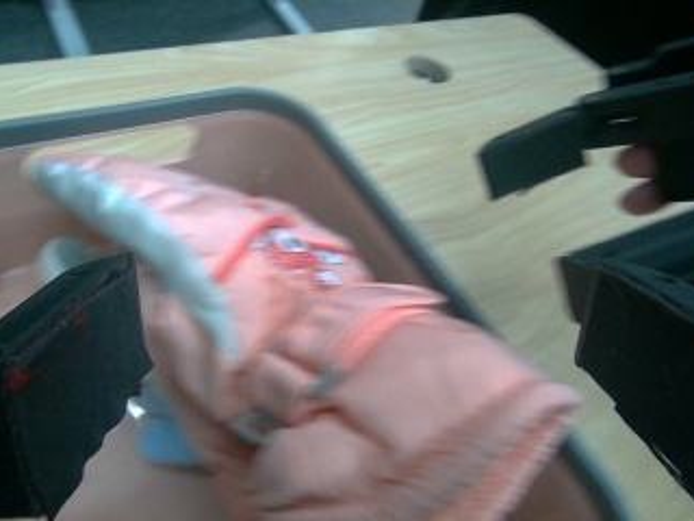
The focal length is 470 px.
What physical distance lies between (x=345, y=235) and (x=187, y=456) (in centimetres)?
12.9

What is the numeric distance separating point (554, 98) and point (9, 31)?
150.3cm

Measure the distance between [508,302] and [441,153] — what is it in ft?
0.495

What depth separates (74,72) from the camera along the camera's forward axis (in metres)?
0.354

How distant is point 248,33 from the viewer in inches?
62.66

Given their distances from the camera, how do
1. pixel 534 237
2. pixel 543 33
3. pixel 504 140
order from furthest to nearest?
pixel 543 33 > pixel 534 237 > pixel 504 140

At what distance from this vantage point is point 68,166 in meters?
0.167

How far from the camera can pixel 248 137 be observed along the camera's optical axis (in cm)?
26.4

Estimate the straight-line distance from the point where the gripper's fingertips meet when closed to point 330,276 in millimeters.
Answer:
52

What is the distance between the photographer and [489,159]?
18.9 centimetres

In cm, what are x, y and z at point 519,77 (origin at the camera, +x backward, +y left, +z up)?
(-53.7, -19.2, 20.5)

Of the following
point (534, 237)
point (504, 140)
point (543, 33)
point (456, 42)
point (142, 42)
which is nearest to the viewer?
point (504, 140)

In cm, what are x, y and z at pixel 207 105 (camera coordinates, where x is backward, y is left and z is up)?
(-23.8, 7.2, 8.0)

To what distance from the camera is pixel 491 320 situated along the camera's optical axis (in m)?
0.311

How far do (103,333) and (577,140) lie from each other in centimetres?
17.8

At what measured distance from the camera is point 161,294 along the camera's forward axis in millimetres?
152

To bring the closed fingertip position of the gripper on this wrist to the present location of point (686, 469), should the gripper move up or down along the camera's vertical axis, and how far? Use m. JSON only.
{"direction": "down", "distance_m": 0.024}

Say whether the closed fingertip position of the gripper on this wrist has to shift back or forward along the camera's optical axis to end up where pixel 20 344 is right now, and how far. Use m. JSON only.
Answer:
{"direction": "back", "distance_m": 0.054}

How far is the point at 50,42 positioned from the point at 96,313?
1610 mm

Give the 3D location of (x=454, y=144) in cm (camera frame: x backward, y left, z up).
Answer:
(-42.3, -9.4, 10.3)

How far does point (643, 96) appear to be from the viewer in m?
0.173

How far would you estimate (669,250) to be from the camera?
0.104 m

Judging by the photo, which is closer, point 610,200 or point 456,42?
point 610,200

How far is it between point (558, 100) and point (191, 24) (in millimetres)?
1398

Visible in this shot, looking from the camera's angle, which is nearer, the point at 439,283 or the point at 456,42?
the point at 439,283

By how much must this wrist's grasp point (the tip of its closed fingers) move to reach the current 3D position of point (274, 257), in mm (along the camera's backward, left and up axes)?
(-45, 27, 9)
